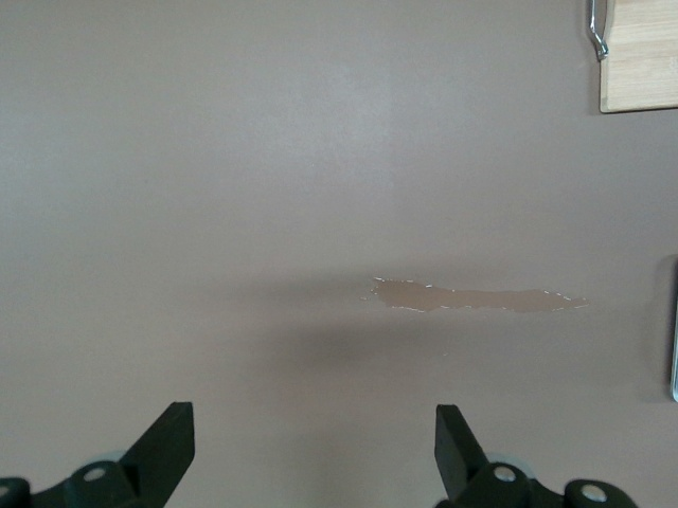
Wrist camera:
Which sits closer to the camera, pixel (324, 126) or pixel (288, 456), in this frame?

Pixel (324, 126).

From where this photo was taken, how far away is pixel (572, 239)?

52.6 centimeters.

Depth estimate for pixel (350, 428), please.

57.9 centimeters.

